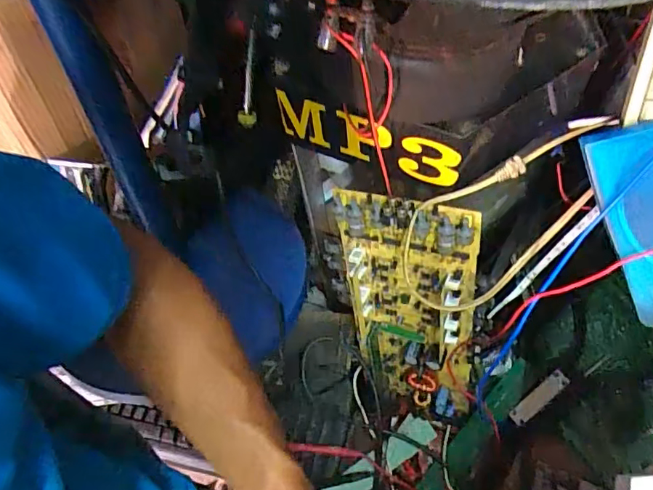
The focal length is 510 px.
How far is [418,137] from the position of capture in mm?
412

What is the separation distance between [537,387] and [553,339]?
81mm

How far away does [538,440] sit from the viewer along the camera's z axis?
0.625 metres

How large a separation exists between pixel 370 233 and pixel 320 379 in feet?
0.888

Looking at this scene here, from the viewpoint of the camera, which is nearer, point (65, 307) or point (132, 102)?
point (65, 307)

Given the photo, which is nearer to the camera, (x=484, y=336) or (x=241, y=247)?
(x=484, y=336)

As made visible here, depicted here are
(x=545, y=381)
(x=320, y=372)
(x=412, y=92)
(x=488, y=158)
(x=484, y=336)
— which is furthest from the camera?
(x=320, y=372)

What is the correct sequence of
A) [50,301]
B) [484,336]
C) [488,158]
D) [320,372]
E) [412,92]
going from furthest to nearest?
[320,372] → [484,336] → [488,158] → [412,92] → [50,301]

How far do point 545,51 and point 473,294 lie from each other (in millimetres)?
248

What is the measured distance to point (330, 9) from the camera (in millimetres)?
307

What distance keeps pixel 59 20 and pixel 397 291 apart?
0.398m

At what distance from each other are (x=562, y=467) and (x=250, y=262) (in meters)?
0.462

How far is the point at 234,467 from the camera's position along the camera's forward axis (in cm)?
38.7

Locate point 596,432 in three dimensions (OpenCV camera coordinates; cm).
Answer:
(33.0, 22.8, 59.2)

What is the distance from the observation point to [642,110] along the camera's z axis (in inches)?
15.02

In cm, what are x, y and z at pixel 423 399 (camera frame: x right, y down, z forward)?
(12.9, 20.4, 66.5)

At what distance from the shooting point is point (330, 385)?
2.309ft

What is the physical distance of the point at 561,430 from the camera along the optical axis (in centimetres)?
61.1

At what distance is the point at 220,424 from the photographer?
0.390 metres

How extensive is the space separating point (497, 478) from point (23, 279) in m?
0.618

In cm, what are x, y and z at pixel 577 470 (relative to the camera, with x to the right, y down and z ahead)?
(30.8, 27.6, 59.5)

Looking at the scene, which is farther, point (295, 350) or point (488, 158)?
point (295, 350)

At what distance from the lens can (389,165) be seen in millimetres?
458
